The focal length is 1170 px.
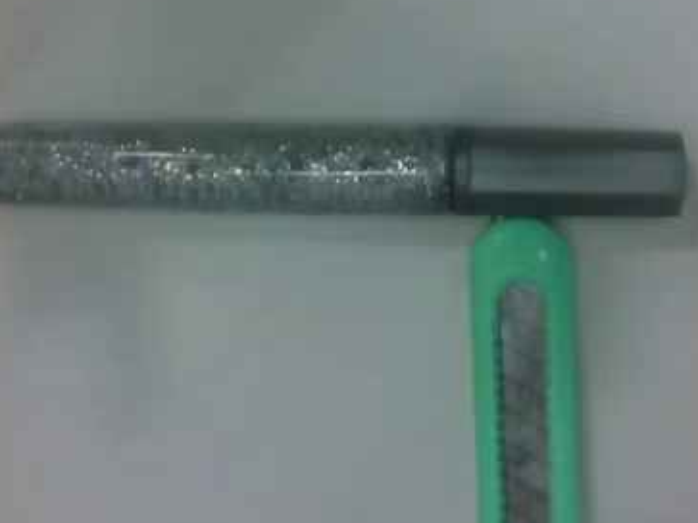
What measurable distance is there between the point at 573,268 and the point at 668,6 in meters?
0.042

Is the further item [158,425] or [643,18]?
[158,425]

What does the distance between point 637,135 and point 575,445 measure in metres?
0.047

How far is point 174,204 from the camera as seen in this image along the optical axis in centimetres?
18.7

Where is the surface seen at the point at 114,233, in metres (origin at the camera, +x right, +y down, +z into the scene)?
(-0.040, -0.005, 0.199)

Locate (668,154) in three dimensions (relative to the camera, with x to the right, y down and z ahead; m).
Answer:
(0.045, -0.015, 0.173)

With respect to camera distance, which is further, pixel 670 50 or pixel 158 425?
pixel 158 425

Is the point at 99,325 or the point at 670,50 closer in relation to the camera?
the point at 670,50

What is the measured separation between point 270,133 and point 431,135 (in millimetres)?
25

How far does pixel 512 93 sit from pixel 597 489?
63 millimetres

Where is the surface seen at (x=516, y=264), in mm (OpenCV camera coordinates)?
(25, 0, 180)

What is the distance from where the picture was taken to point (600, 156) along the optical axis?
17.4cm

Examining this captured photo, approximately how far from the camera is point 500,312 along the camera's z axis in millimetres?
183

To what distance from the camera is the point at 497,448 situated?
185 mm

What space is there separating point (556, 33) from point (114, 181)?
2.88 inches

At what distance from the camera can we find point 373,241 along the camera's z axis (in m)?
0.191

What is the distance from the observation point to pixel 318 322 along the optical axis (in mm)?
194

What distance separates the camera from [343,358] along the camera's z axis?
0.194 meters

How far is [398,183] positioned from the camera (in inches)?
7.06

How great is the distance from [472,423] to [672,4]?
71 millimetres

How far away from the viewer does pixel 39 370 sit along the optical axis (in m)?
0.204
